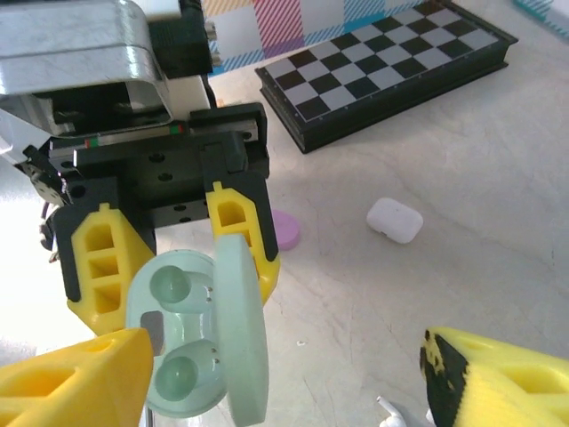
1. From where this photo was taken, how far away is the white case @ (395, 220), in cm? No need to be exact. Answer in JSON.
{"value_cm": 40}
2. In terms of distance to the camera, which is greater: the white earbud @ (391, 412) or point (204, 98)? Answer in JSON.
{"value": "white earbud @ (391, 412)"}
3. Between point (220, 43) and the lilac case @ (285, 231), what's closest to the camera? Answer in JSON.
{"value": "lilac case @ (285, 231)"}
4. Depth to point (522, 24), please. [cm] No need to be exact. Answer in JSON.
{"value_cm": 59}
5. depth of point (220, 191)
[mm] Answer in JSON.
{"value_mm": 147}
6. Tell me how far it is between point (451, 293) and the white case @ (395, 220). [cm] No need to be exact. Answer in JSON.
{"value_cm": 10}
